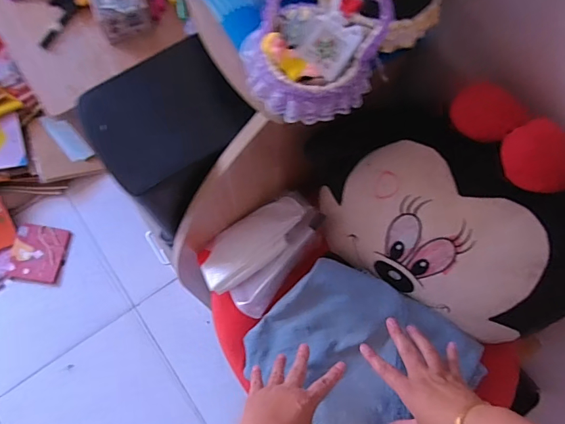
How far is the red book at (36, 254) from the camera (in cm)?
139.1
